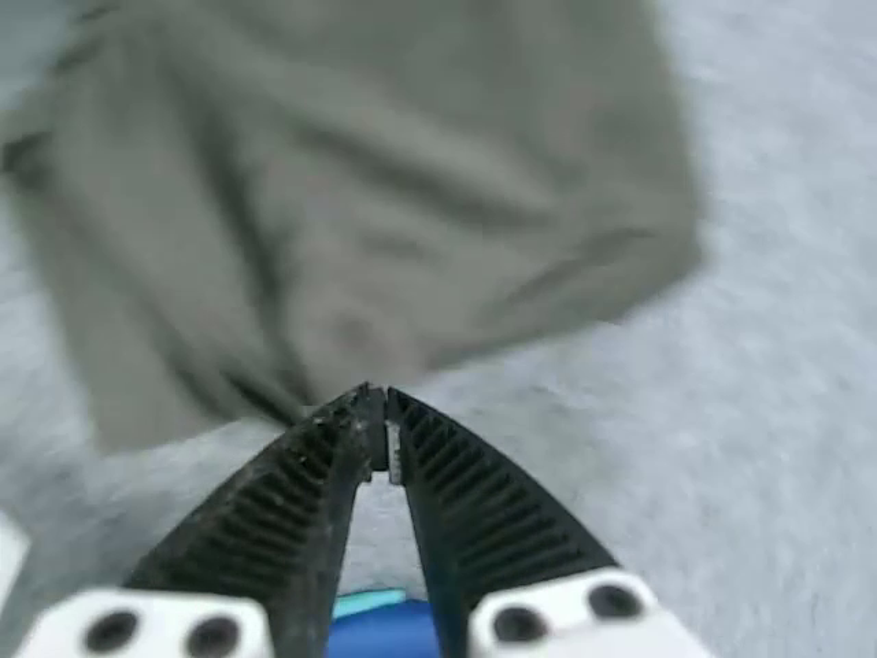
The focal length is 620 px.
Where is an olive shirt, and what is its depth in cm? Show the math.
Pixel: (372, 206)
Edges: (28, 242), (678, 104)
Size in pixels = √((678 - 28)² + (242 - 104)²) = 664 px
Actual size ≈ 21.2 cm
Distance = focal length × actual size / size in pixels = 620 × 21.2 / 664 = 19.8 cm
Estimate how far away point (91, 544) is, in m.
0.210
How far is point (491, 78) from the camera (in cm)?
19.9
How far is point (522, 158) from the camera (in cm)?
21.0
